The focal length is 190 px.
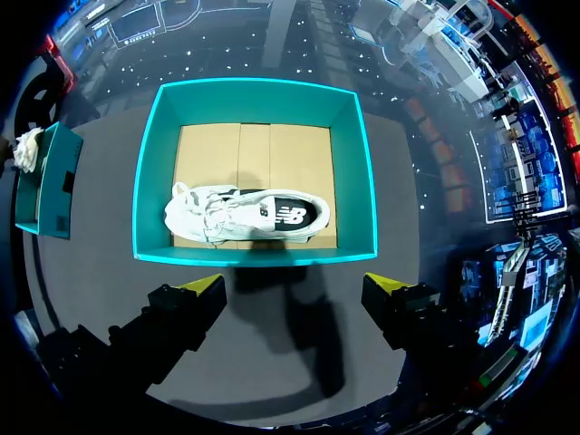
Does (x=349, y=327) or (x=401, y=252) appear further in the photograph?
(x=401, y=252)

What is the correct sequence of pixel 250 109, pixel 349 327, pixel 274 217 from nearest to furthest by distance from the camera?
pixel 274 217 < pixel 250 109 < pixel 349 327

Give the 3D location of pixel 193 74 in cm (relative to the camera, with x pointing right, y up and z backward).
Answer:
(-28.1, 37.5, -38.5)

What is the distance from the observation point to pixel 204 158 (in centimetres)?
36.6

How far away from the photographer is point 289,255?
295 millimetres

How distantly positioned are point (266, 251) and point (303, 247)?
86 millimetres

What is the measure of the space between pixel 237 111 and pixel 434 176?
0.628m

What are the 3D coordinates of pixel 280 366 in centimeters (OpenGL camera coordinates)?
(-3.2, -37.5, -34.3)

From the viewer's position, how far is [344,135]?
36.4cm

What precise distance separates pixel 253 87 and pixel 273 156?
155 mm

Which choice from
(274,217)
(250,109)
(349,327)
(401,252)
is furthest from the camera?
(401,252)

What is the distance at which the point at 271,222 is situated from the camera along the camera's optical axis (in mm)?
279

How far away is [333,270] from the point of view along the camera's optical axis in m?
0.402

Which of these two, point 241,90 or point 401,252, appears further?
point 401,252

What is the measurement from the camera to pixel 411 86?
0.578 metres

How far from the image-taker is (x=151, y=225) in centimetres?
25.4

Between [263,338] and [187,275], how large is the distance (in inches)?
8.36

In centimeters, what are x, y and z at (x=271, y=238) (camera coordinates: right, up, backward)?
(-3.5, -4.7, -29.8)

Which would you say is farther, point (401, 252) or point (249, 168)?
point (401, 252)

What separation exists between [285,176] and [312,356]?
0.432 metres

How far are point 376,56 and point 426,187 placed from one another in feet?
1.874

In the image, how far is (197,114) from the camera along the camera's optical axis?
1.092 feet

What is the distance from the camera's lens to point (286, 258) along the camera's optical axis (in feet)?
0.844
